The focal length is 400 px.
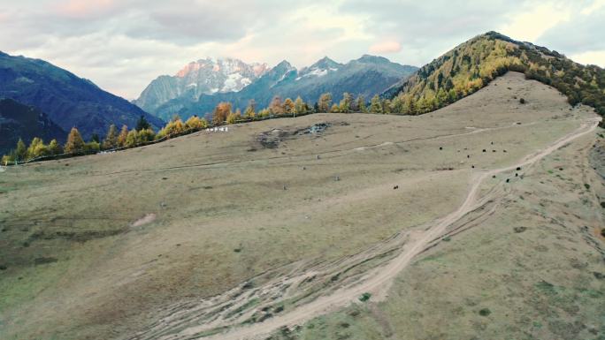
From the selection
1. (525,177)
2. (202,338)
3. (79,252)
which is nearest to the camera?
(202,338)

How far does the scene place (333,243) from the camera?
53156 mm

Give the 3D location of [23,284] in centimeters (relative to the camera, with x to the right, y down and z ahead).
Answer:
(-3234, 1333, 4684)

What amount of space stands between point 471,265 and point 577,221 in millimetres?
23655

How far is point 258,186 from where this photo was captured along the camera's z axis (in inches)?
3135

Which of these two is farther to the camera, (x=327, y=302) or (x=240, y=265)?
(x=240, y=265)

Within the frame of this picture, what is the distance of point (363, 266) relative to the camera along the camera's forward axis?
4684 cm

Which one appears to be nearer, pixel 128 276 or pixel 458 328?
pixel 458 328

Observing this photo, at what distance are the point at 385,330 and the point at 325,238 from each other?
63.5 feet

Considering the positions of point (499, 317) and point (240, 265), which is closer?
point (499, 317)

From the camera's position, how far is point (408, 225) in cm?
5738

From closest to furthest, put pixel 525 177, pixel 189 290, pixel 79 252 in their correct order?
1. pixel 189 290
2. pixel 79 252
3. pixel 525 177

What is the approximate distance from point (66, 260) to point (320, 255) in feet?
108

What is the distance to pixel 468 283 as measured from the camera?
139 ft

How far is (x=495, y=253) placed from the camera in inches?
1890

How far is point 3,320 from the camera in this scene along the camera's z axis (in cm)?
4025

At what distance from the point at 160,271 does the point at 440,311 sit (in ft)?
101

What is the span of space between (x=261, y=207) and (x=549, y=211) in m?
44.5

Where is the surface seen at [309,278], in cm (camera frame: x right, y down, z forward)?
(74, 1208, 4488)

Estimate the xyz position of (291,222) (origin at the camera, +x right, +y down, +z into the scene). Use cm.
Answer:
(-166, 785, 6078)

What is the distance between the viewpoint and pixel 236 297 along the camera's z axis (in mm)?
42281

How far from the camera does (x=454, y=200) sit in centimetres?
6575

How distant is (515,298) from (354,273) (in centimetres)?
1625
